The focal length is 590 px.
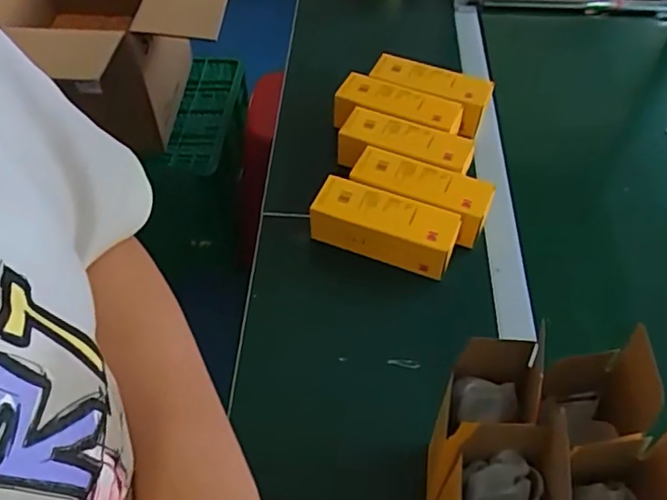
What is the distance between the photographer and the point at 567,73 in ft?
4.14

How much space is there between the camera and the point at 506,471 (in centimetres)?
42.1

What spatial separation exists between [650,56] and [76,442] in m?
1.32

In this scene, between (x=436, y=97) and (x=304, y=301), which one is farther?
(x=304, y=301)

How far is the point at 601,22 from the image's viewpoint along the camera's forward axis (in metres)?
1.14

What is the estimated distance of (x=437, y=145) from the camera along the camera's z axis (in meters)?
0.80

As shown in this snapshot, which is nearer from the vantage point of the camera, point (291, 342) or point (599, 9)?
point (291, 342)

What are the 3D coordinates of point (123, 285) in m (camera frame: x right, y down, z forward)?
(-0.123, 0.021, 0.341)

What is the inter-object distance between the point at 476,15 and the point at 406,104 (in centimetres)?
39.6

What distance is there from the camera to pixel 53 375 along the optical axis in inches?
7.12

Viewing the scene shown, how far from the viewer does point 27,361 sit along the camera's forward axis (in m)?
0.17

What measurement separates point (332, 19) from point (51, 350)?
1.17m

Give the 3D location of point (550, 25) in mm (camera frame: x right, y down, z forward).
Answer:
(420, -436, 1156)

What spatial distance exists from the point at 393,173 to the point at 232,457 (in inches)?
20.80

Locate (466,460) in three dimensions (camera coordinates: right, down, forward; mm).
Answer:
(99, 157, 442)

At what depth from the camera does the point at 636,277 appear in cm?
83.2

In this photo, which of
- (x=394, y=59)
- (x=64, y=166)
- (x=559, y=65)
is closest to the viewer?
(x=64, y=166)

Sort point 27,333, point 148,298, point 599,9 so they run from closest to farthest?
point 27,333
point 148,298
point 599,9

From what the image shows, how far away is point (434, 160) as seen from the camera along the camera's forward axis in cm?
78.0

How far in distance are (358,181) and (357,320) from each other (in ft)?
0.92

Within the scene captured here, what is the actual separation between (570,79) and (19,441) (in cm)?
132.8

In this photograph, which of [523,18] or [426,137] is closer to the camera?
[426,137]

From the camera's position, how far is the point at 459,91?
0.86 metres
